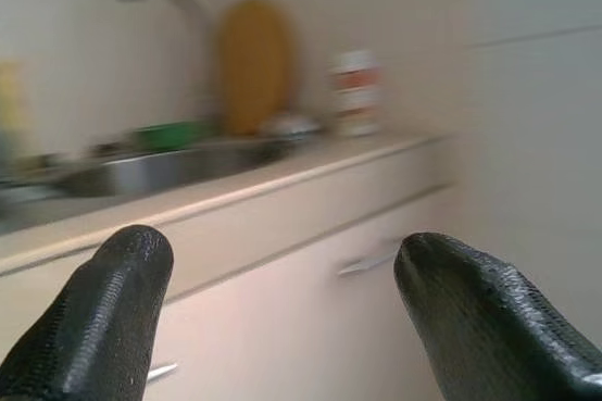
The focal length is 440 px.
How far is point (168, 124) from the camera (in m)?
1.033
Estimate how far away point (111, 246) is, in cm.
8.7
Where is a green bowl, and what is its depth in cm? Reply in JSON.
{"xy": [171, 136], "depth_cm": 90.2}
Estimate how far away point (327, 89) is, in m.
0.841
